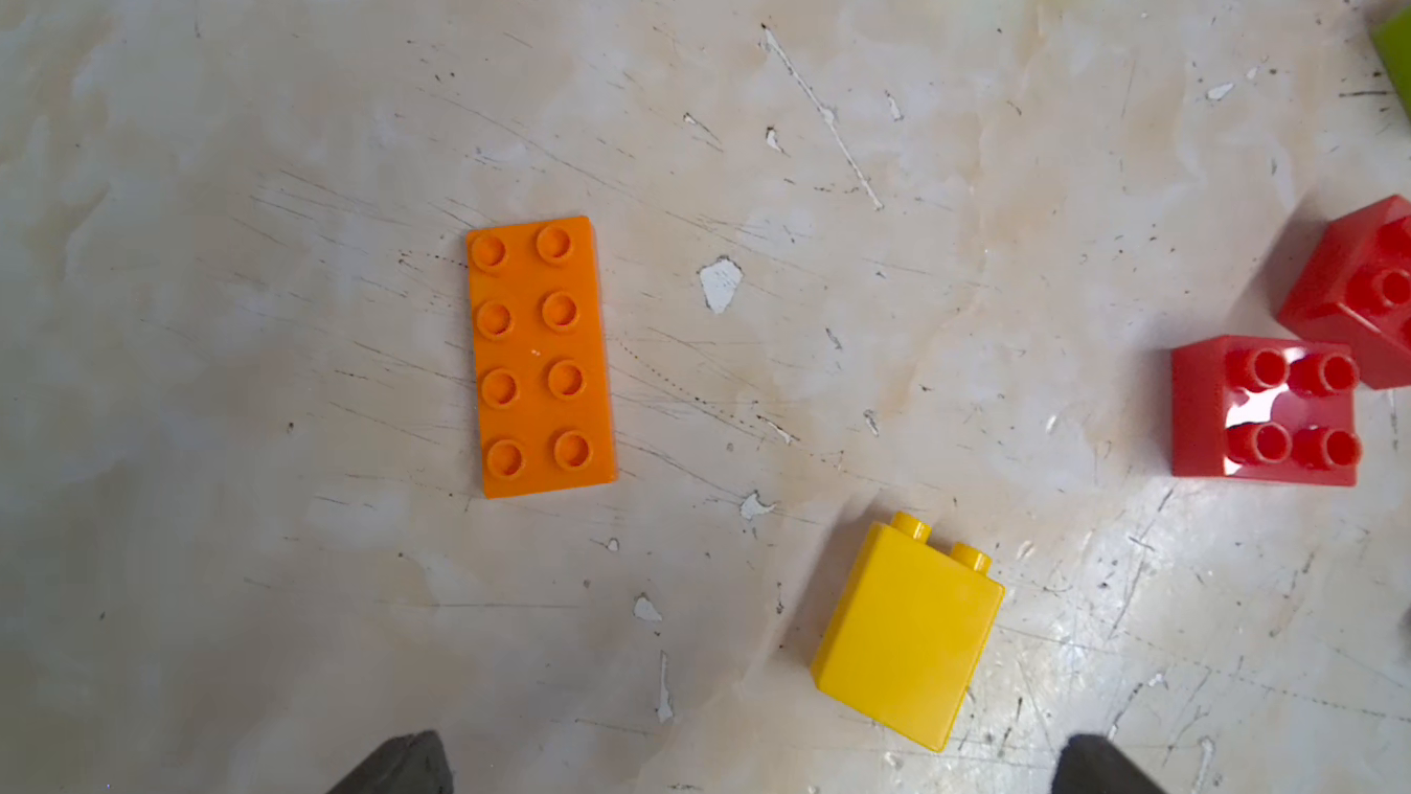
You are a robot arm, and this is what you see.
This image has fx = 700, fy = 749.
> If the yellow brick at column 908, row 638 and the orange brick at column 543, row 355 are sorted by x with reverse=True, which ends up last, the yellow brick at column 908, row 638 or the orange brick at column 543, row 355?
the orange brick
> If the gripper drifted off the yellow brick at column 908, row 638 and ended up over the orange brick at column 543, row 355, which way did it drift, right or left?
left
